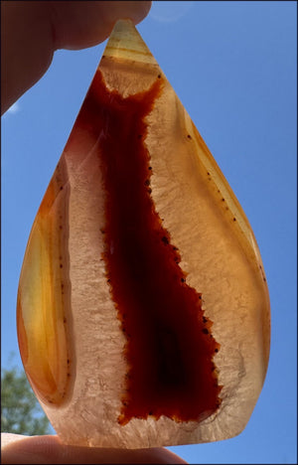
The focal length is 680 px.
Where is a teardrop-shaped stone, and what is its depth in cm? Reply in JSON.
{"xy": [142, 273], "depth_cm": 11.9}
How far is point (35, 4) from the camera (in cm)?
11.9
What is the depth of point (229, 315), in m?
0.119
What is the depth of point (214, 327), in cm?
11.9
